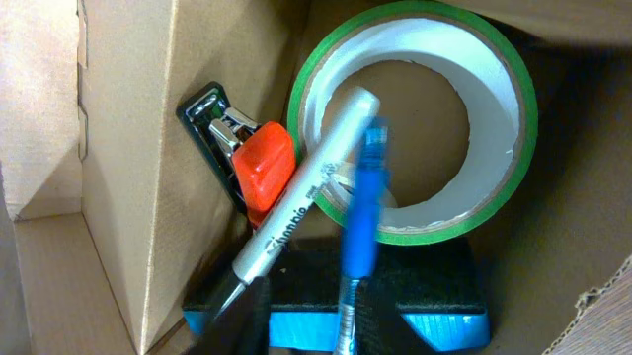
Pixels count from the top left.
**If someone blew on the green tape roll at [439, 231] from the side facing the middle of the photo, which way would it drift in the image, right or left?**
Right.

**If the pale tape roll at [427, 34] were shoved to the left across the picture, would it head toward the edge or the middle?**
The middle.

